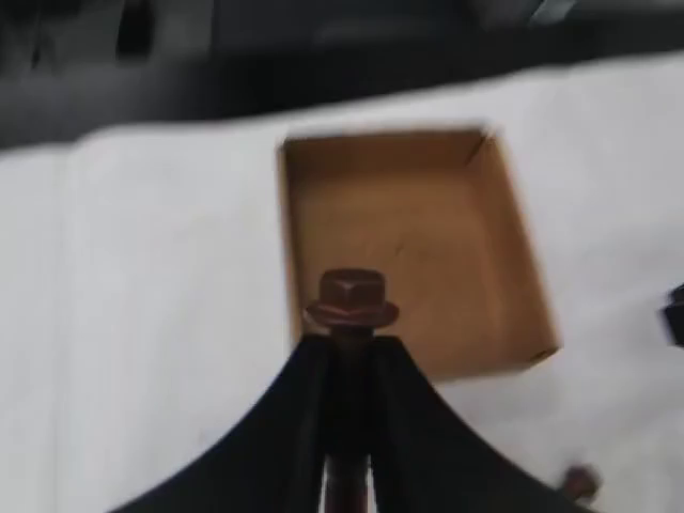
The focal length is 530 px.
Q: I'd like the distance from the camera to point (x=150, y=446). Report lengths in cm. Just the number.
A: 27.4
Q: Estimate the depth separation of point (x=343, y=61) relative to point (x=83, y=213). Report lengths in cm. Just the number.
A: 7.0
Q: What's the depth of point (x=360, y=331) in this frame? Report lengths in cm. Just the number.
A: 10.3
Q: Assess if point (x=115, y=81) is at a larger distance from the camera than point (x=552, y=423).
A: yes
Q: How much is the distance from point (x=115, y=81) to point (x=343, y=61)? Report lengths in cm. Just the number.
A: 15.9
